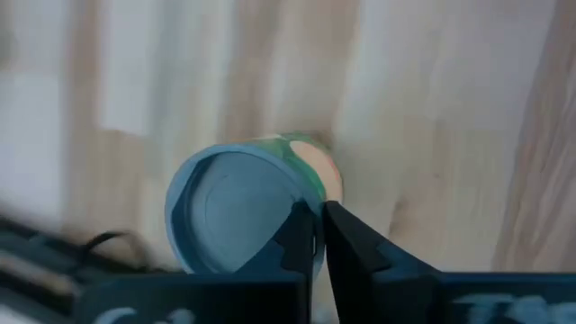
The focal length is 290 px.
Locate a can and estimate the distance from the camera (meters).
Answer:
(239,207), 0.116 meters

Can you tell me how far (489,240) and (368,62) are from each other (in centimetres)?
13.3

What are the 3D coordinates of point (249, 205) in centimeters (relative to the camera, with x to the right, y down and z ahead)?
(-1.6, 1.6, 11.4)

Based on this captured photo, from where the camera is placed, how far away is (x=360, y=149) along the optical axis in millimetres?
192

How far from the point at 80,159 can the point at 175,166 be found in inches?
3.96

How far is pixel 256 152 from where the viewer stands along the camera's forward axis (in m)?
0.108

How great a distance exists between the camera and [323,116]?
19.5cm

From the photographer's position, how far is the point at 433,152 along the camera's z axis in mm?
180

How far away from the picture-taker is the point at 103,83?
9.46 inches

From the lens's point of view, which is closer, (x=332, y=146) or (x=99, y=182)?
(x=332, y=146)

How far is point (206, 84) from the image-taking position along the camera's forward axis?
0.214 meters

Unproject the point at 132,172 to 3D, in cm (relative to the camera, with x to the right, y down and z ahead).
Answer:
(-13.5, 0.6, 24.7)

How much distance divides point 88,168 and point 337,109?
0.226 metres

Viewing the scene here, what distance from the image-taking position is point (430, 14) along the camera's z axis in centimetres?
16.8

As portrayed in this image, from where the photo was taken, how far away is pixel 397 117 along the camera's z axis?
0.598 ft

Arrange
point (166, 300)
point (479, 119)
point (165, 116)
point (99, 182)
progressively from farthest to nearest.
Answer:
point (99, 182) → point (165, 116) → point (479, 119) → point (166, 300)

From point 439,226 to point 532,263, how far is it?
0.055 meters

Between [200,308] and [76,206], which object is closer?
[200,308]
